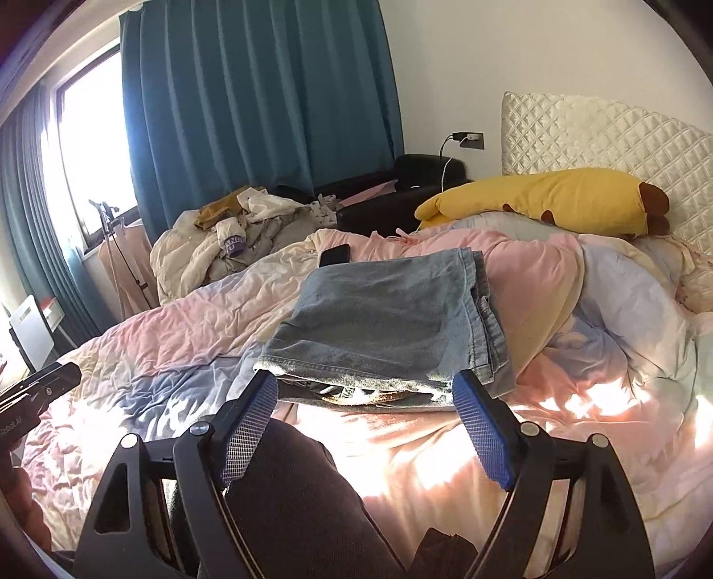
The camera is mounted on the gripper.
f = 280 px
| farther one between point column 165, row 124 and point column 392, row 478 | Point column 165, row 124. |
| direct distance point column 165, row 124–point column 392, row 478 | 71.5 inches. |
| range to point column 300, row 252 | 30.3 inches. |
